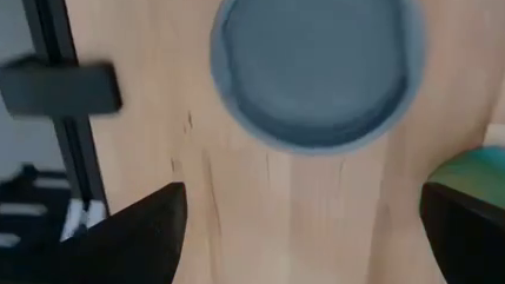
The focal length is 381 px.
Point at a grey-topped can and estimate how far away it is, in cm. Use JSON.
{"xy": [318, 46], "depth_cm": 16.8}
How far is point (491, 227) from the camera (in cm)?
7.7
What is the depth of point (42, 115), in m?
0.185
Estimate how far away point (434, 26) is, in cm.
16.1
